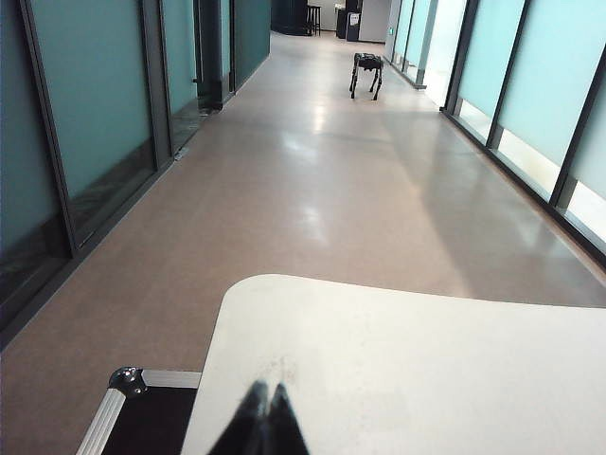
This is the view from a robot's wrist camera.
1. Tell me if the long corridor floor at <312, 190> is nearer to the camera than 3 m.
Yes.
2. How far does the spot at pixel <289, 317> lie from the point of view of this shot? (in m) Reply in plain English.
Looks like 0.36 m.
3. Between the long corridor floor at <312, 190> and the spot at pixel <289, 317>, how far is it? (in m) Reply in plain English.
2.01 m
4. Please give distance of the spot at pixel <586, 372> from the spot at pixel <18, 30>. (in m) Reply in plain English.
Close to 1.44 m.
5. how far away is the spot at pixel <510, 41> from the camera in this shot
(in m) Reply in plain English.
Roughly 2.86 m.
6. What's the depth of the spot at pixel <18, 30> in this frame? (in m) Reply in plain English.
Approximately 1.15 m.
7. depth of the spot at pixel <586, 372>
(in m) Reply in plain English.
0.34 m, roughly.
